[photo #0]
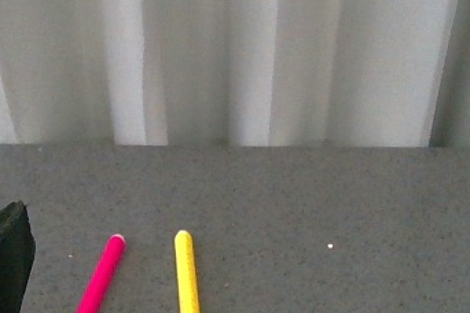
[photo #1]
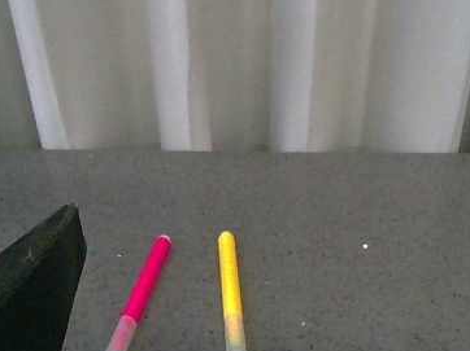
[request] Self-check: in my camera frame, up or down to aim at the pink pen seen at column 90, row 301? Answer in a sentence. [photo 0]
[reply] It's down.
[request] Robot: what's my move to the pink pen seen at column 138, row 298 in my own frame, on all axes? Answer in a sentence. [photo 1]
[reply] Move 9.8 centimeters left, 28.7 centimeters down and 21.8 centimeters forward.
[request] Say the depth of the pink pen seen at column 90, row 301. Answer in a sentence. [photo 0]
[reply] Its depth is about 43.4 centimeters.
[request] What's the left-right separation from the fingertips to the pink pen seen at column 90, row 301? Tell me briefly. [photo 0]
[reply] 9.8 centimeters left, more or less.
